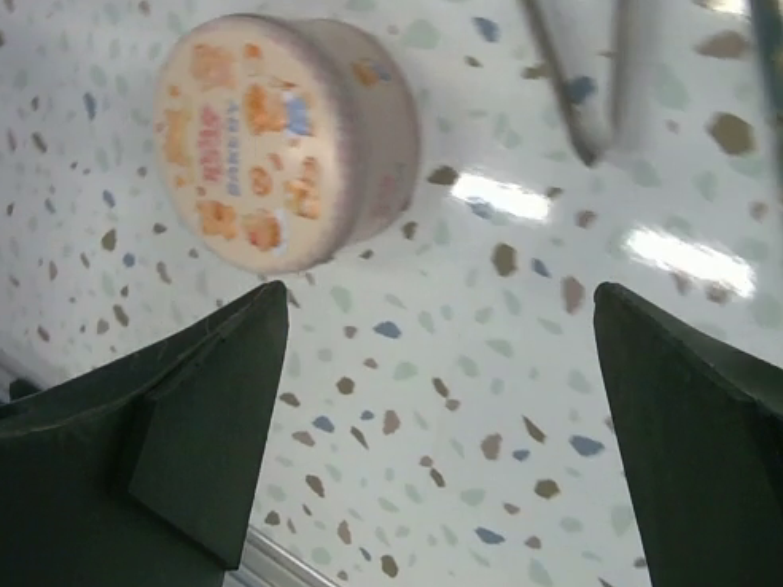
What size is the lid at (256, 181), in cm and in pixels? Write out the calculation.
Real size ≈ 13.0 cm
Edges: (252, 16), (259, 272)
Size in pixels = √((259 − 252)² + (272 − 16)²) = 256 px
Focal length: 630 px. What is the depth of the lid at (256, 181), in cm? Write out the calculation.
Depth = focal length × real size ÷ size in pixels = 630 × 13.0 ÷ 256 = 32.0 cm
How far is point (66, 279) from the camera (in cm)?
55.6
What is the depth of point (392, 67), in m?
0.34
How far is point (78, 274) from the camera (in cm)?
54.4
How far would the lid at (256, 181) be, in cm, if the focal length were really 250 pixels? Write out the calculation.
Depth = focal length × real size ÷ size in pixels = 250 × 13.0 ÷ 256 = 12.7 cm
